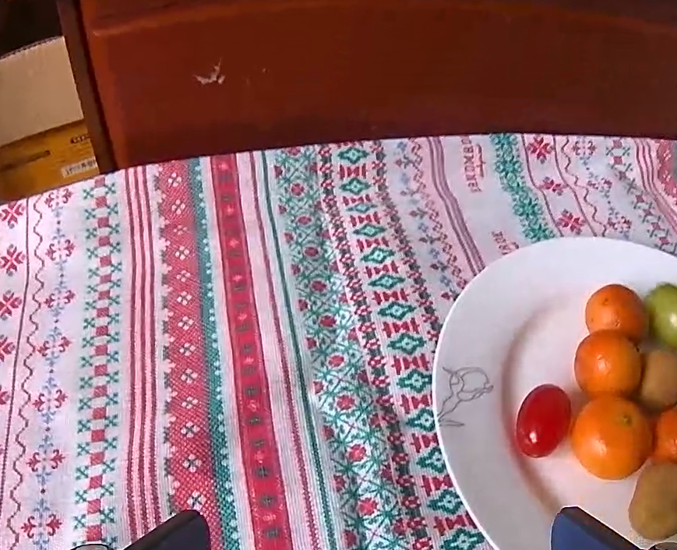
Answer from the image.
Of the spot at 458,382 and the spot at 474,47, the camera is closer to the spot at 458,382.
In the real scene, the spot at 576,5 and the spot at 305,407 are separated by 25.8 cm, point to point.
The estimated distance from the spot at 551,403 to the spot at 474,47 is 19.8 cm.
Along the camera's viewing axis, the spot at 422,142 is 32.8 cm out.
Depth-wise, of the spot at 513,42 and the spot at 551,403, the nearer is the spot at 551,403.
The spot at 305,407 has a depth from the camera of 23.2 cm.
